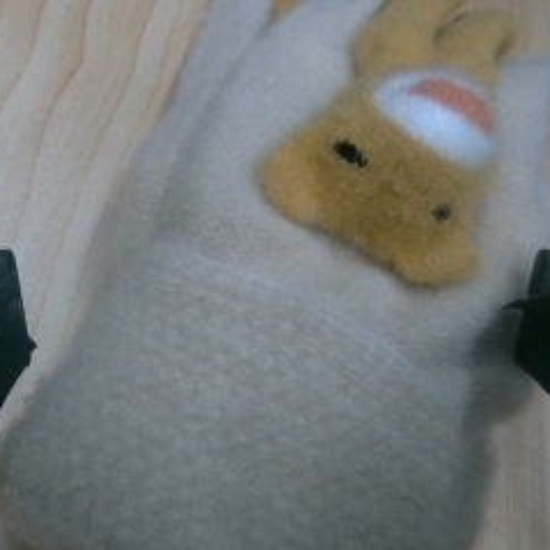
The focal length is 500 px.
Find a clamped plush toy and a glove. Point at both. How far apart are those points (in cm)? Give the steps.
Clamped plush toy: at (376, 177), depth ≈ 8.0 cm
Glove: at (273, 397), depth ≈ 7.2 cm
Offset across the image ≈ 3.8 cm
Depth offset = 8.0 − 7.2 = 0.8 cm
Straight-line distance = √(offset across the image² + depth offset²) = √(3.8² + 0.8²) = 3.9 cm
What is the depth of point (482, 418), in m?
0.082
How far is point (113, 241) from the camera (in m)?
0.126
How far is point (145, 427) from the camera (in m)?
0.070
